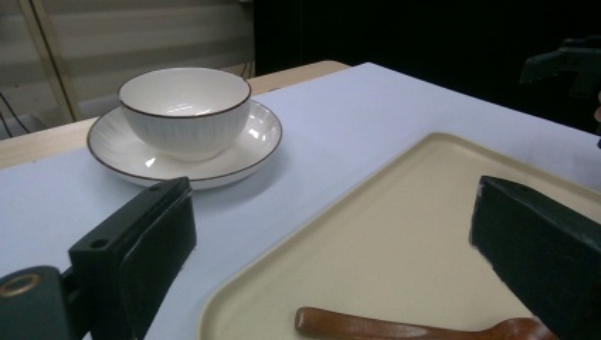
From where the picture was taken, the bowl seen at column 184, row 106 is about 325 millimeters away.
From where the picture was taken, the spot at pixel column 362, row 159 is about 356 millimeters away.
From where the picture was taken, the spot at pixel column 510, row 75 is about 1079 millimeters away.
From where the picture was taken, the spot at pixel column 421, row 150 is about 379 millimeters away.
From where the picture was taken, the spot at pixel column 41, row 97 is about 1168 millimeters away.
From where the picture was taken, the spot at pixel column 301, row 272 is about 217 millimeters away.
